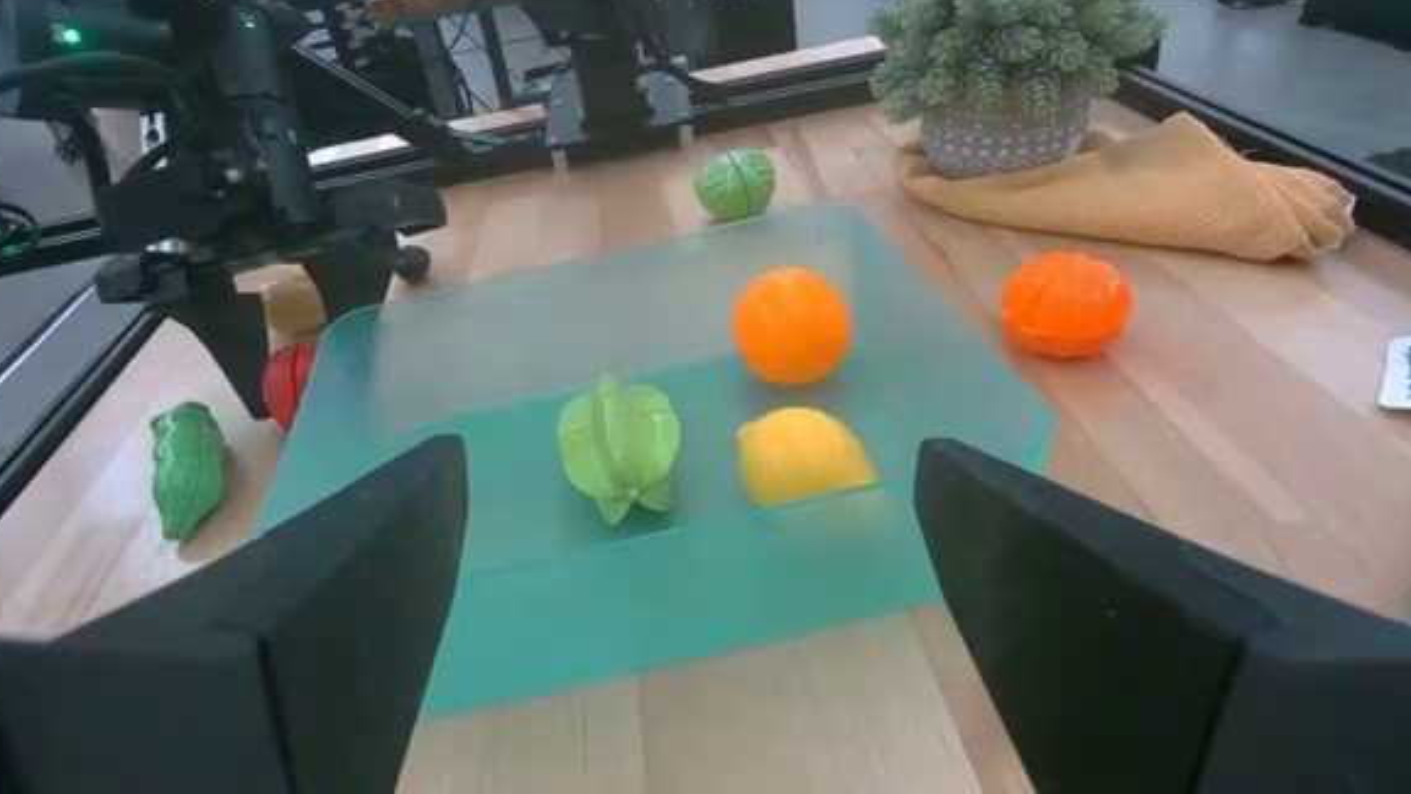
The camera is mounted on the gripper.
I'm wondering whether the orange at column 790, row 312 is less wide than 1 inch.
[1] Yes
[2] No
2
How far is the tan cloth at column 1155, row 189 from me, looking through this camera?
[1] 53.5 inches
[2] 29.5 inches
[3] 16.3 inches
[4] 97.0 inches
3
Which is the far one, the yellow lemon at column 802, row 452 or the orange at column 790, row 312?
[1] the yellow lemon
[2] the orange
2
